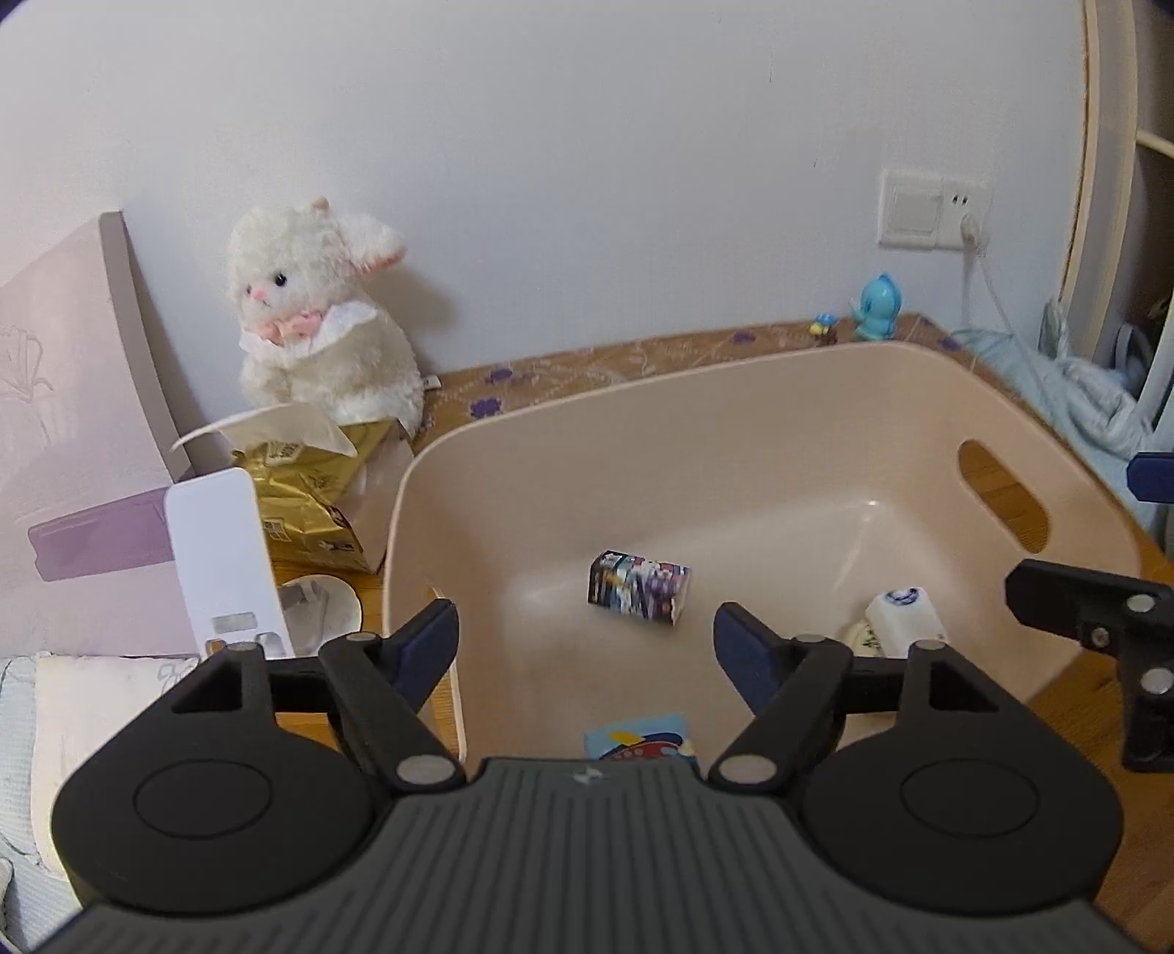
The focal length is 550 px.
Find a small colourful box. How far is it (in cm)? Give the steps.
Pixel: (639, 588)
Endpoints: (588, 576), (684, 597)
Apparent size = √((684 − 588)² + (597 − 576)²) = 98 px
True size ≈ 5.3 cm
Depth = focal length × true size ÷ apparent size = 550 × 5.3 ÷ 98 = 29.7 cm
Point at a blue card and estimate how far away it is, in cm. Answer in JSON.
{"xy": [639, 738], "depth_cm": 22.1}
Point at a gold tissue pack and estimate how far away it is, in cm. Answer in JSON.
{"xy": [316, 500], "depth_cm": 31.4}
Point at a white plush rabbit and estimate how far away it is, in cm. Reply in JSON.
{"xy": [316, 323], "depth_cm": 36.9}
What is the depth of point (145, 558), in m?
0.48
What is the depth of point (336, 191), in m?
0.40
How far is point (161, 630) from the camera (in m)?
0.55
